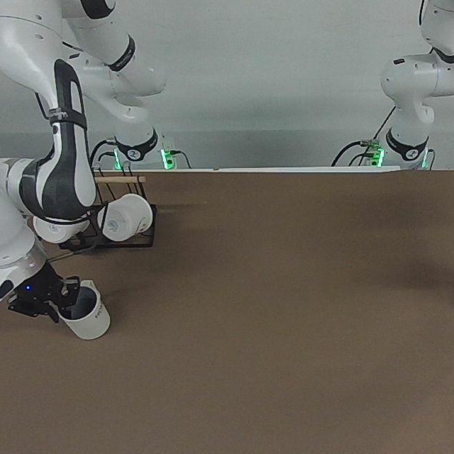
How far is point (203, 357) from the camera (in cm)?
91.9
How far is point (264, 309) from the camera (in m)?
0.987
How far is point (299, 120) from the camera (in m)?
1.856
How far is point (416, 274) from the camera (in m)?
1.049
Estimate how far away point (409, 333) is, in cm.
96.3
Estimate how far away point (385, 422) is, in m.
0.848
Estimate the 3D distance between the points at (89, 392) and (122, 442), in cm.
12.6
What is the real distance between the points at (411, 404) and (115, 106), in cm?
102.9
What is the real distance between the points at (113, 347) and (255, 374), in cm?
31.0
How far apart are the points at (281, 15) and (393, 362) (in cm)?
122.2
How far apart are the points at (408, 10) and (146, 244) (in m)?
1.202
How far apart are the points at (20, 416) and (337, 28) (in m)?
1.502
